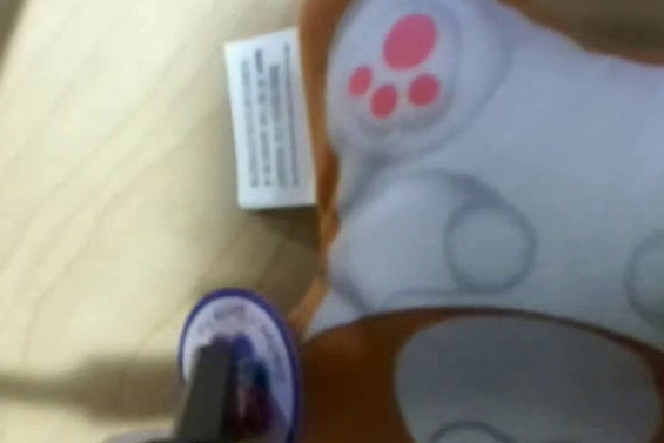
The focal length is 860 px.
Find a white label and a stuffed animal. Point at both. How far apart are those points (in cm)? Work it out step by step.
White label: pixel (273, 167), depth ≈ 17.1 cm
Stuffed animal: pixel (585, 194), depth ≈ 13.1 cm
Difference in the image plane ≈ 5.0 cm
Depth difference = 17.1 - 13.1 = 4.0 cm
Total distance = sqrt(difference in the image plane^2 + depth difference^2) = sqrt(5.0^2 + 4.0^2) = 6.4 cm
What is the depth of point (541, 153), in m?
0.130
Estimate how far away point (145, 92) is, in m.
0.175
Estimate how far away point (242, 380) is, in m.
0.147
